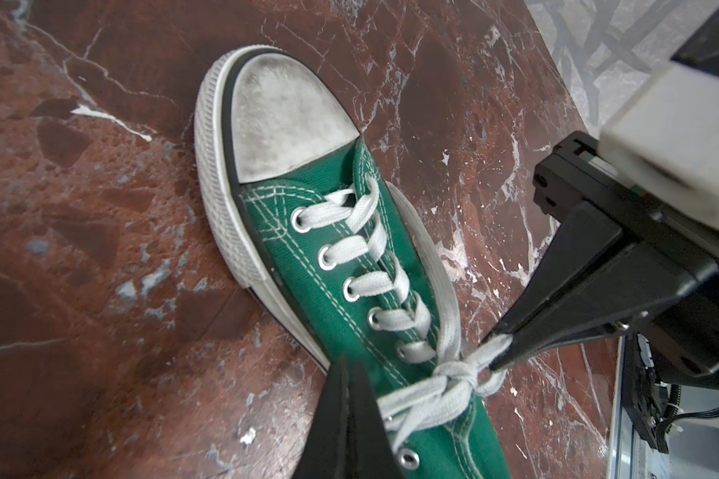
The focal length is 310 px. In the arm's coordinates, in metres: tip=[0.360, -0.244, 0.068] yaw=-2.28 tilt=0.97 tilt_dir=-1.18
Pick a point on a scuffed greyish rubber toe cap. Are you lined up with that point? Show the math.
Scuffed greyish rubber toe cap: pixel (290, 120)
Where the gripper would land if lowered vertically: (273, 364)
Error right in the picture ≈ -0.017 m (as if seen from straight overhead; perspective puts the point's pixel right of the landing spot)
Error up in the picture ≈ 0.088 m
Picture right, in the arm's axes = (cos(yaw), sin(yaw)) = (cos(-2.28), sin(-2.28)) = (-0.651, -0.759)
Picture up, in the arm's axes = (-sin(yaw), cos(yaw)) = (0.759, -0.651)
Move = error right · picture right + error up · picture up = -0.017 · (-0.651, -0.759) + 0.088 · (0.759, -0.651) = (0.078, -0.044) m
Target = tip + move = (0.360, -0.244) + (0.078, -0.044) = (0.438, -0.288) m
Distance to move = √(0.078² + (-0.044)²) = 0.090 m
Lined up (within 0.02 m)? 0.090 ≥ 0.02, so no
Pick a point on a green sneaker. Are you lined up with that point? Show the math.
Green sneaker: pixel (323, 241)
Where the gripper would land if lowered vertically: (273, 364)
Error right in the picture ≈ 0.003 m
Error up in the picture ≈ 0.044 m
Picture right, in the arm's axes = (cos(yaw), sin(yaw)) = (cos(-2.28), sin(-2.28)) = (-0.651, -0.759)
Picture up, in the arm's axes = (-sin(yaw), cos(yaw)) = (0.759, -0.651)
Move = error right · picture right + error up · picture up = 0.003 · (-0.651, -0.759) + 0.044 · (0.759, -0.651) = (0.031, -0.031) m
Target = tip + move = (0.360, -0.244) + (0.031, -0.031) = (0.391, -0.275) m
Distance to move = √(0.031² + (-0.031)²) = 0.044 m
Lined up (within 0.02 m)? 0.044 ≥ 0.02, so no
